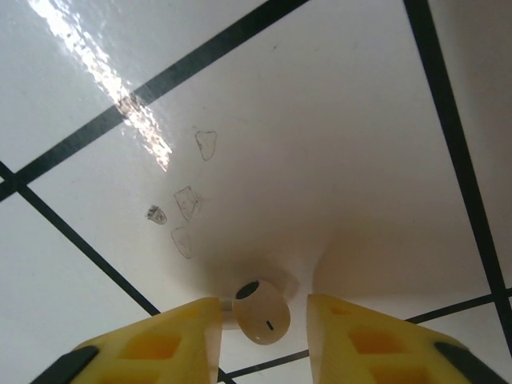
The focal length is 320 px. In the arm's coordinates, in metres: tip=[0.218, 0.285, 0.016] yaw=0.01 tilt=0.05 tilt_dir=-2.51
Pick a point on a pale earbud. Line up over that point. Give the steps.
Pale earbud: at (260, 310)
Going straight down, the gripper lands at: (262, 311)
Offset right in the image ≈ -0.001 m
Offset up in the image ≈ 0.004 m
Image right, in the arm's axes = (cos(yaw), sin(yaw)) = (cos(0.01), sin(0.01)) = (1.000, 0.010)
Image up, in the arm's axes = (-sin(yaw), cos(yaw)) = (-0.010, 1.000)
Move = offset right × image right + offset up × image up = -0.001 × (1.000, 0.010) + 0.004 × (-0.010, 1.000) = (-0.001, 0.004) m
New position = tip + move = (0.218, 0.285) + (-0.001, 0.004) = (0.217, 0.289) m
Length of the move = √((-0.001)² + 0.004²) = 0.004 m
Lined up before the move (within 0.02 m)? 0.004 < 0.02, so yes
